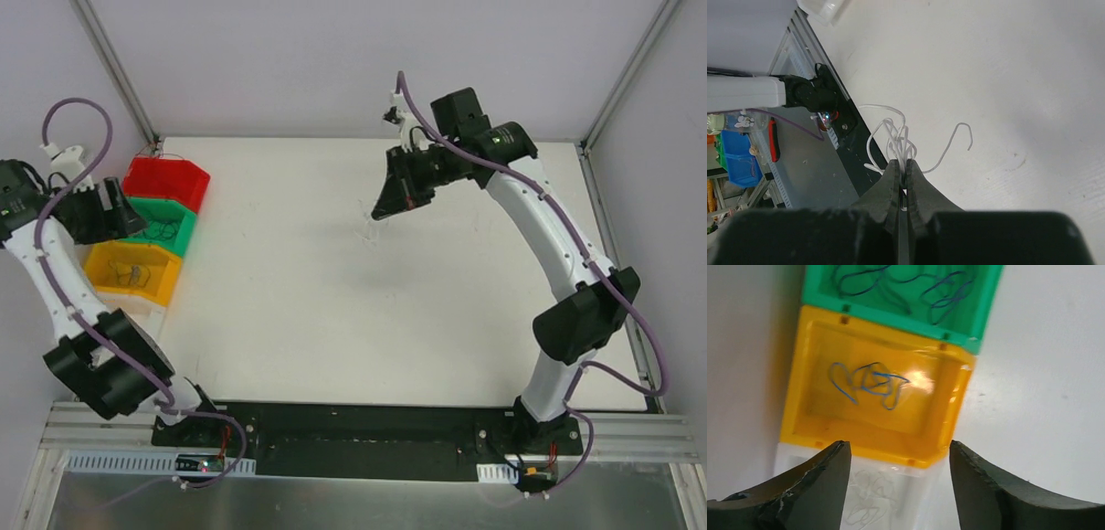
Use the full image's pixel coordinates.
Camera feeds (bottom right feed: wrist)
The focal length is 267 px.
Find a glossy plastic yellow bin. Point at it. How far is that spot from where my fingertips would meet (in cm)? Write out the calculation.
Where the fingertips would meet: at (900, 447), depth ≈ 14.9 cm
Glossy plastic yellow bin: at (804, 387), depth ≈ 24.6 cm
Ahead = object depth - fingertip depth = 24.6 - 14.9 = 9.7 cm
Right of the fingertips ≈ -8.9 cm
Down from the fingertips ≈ -4.3 cm
Distance = √(ahead² + right² + down²) = √(9.7² + (-8.9)² + (-4.3)²) = 13.8 cm
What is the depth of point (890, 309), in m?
0.293
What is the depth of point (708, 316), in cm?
27.5
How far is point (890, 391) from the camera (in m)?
0.318
